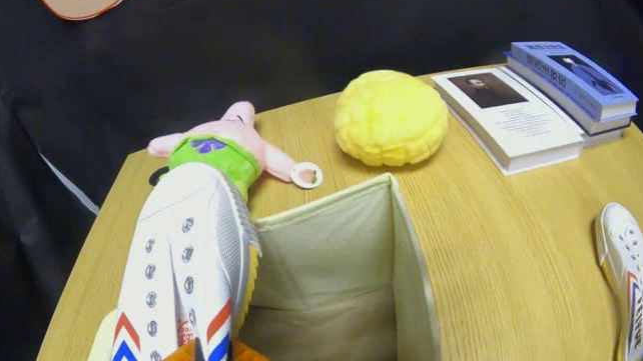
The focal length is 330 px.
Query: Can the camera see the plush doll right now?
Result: yep
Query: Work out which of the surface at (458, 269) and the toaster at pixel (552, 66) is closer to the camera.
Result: I can't spot any toaster.
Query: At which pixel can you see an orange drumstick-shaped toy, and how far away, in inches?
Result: No orange drumstick-shaped toy in view, so I can't say.
